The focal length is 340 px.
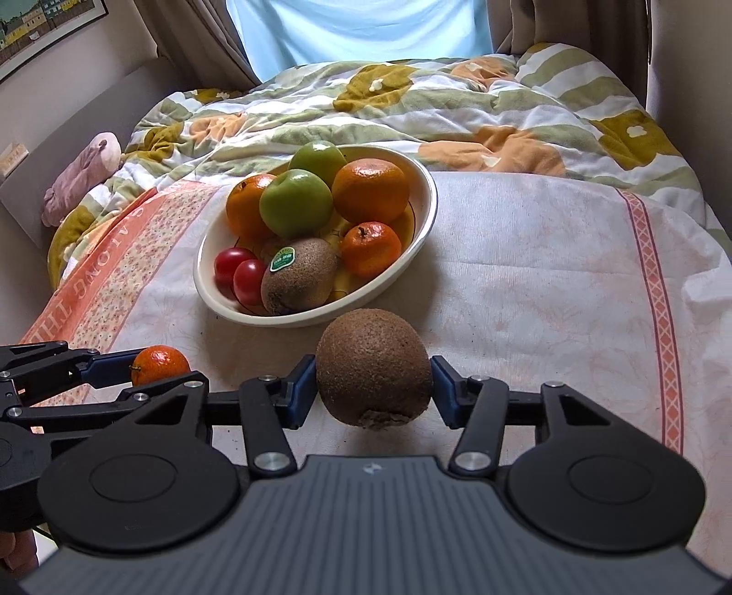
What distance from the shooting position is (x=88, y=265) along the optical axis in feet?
1.141

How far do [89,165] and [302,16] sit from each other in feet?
3.545

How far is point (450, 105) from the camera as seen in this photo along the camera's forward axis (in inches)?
26.59

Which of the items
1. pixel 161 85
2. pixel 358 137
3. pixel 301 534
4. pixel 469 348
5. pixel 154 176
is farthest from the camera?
pixel 161 85

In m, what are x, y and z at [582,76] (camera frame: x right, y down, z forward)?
(0.566, -0.551, 0.653)

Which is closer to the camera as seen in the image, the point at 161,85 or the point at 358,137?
the point at 358,137

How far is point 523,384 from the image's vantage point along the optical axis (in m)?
0.168

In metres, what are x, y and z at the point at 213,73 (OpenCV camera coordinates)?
(-0.764, -1.017, 1.306)

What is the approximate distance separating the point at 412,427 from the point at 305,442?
0.061 metres

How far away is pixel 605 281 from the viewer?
0.191 m

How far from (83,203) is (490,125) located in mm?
1215

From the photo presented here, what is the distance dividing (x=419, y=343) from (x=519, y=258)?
0.428 feet

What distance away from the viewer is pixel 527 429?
0.466 feet

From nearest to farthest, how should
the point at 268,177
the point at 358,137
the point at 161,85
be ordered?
the point at 268,177 < the point at 358,137 < the point at 161,85

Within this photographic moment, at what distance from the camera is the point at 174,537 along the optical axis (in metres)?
0.033

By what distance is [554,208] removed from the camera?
0.790 ft

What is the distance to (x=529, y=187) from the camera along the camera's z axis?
264 mm

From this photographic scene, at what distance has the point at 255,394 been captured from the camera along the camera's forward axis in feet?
0.293

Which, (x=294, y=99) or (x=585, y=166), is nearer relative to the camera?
(x=585, y=166)

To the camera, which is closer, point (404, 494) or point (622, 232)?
point (404, 494)

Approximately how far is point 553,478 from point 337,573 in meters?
0.040

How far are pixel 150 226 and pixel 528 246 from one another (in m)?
0.446

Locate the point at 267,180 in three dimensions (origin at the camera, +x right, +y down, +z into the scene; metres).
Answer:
(-0.085, -0.085, 0.266)
